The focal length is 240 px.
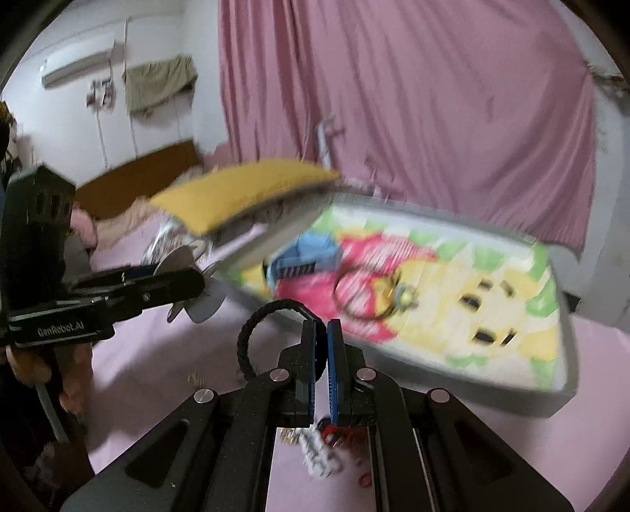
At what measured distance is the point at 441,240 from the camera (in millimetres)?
301

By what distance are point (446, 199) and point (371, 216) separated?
98.2 cm

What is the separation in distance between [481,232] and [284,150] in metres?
1.536

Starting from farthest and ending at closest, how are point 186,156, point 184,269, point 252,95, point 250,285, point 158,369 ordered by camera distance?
point 186,156 > point 252,95 > point 250,285 > point 158,369 > point 184,269

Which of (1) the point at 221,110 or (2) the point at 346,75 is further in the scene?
(1) the point at 221,110

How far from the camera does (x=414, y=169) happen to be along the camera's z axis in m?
1.132

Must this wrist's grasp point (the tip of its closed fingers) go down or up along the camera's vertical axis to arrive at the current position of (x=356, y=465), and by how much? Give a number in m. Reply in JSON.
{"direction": "down", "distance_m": 0.084}

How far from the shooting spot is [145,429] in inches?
4.81

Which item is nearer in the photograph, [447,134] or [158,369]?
[158,369]

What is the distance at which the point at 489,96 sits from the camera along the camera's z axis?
2.175 ft

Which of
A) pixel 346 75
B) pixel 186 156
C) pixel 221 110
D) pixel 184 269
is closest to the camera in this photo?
pixel 184 269

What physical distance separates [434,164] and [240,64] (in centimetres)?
152.0

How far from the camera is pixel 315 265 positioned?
239mm

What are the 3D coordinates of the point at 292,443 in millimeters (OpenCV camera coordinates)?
(-16, 114, 125)

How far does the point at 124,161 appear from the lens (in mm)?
1607

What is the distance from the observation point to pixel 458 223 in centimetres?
29.8

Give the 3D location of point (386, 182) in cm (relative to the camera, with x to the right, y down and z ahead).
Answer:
(39.4, -46.7, 126.6)

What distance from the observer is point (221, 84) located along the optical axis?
4.680 feet

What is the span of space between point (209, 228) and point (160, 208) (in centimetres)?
26.0

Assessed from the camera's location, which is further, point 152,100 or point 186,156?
point 186,156

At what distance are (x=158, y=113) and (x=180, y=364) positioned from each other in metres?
2.663

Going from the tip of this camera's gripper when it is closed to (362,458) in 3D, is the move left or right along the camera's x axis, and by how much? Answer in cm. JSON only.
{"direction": "right", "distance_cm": 2.7}

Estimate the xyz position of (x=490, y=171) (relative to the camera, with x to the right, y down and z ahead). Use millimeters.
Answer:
(827, -450, 868)

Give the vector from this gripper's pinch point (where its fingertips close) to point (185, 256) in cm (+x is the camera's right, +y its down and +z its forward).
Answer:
(-8.7, -4.3, 1.4)

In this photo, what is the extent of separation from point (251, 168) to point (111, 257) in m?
1.295

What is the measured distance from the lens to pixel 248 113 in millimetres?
1517

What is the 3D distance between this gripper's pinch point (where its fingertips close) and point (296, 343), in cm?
7.1
